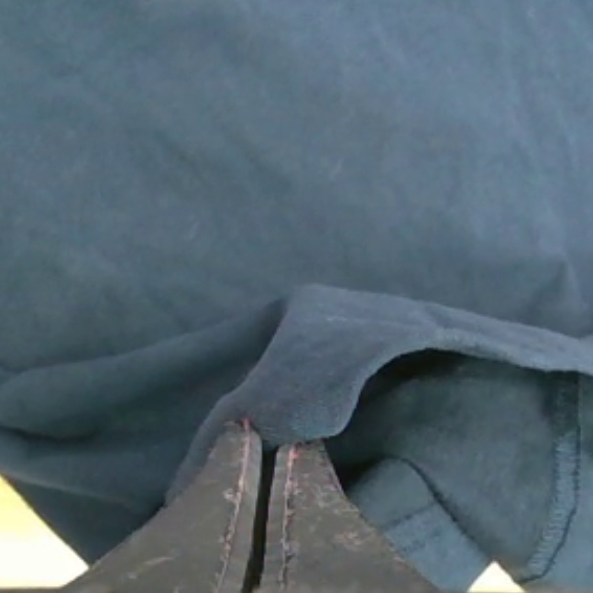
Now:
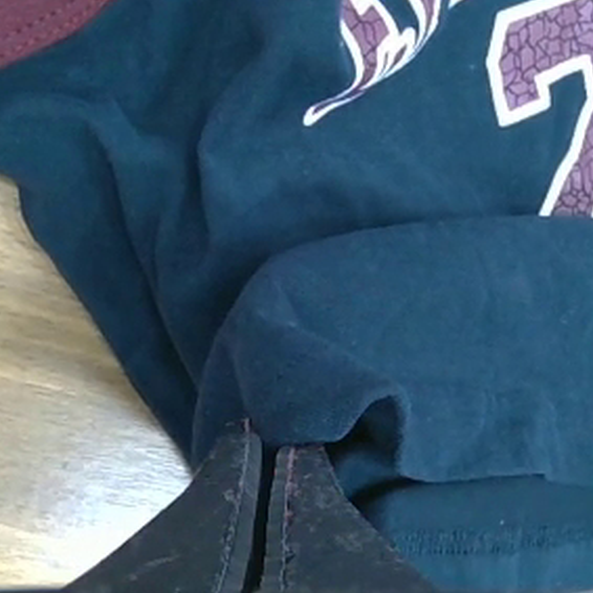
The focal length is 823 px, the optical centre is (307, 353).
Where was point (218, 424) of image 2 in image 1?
on the gripper
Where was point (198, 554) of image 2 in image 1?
on the gripper
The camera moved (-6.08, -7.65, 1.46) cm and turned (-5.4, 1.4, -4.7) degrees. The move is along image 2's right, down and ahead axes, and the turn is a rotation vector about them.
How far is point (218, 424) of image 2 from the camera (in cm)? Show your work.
In image 1: it moves with the camera, so can't triangulate
Depth by eye ≈ 16.6 cm
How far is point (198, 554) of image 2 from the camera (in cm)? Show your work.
In image 1: it moves with the camera, so can't triangulate
Depth by eye ≈ 8.8 cm
